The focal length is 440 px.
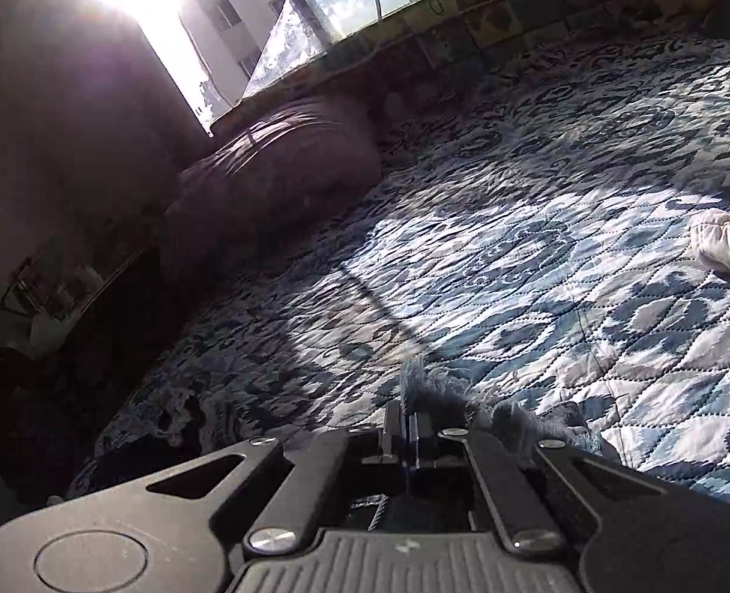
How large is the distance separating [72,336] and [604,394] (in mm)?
1464

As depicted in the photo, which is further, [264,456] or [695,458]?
[695,458]

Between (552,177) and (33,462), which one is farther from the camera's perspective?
(33,462)

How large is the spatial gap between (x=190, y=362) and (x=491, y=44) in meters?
1.372

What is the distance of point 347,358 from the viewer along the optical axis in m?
0.554

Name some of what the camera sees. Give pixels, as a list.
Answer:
- frayed denim hem (446, 389)

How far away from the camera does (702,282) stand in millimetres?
312

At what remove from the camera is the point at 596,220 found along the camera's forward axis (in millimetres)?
489

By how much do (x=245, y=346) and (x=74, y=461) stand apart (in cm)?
85.9

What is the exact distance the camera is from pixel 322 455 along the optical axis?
0.277ft

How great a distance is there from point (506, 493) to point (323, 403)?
448 millimetres

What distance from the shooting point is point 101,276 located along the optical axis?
5.037 ft

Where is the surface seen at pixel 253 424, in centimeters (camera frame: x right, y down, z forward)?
(-14.7, 16.4, 55.4)

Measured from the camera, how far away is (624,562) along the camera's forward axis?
4.5cm

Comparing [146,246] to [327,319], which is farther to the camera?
[146,246]

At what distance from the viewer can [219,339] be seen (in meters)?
0.916

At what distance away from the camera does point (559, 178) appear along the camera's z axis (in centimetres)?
64.2

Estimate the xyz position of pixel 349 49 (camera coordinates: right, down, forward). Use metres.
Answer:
(-0.070, -0.862, 1.401)
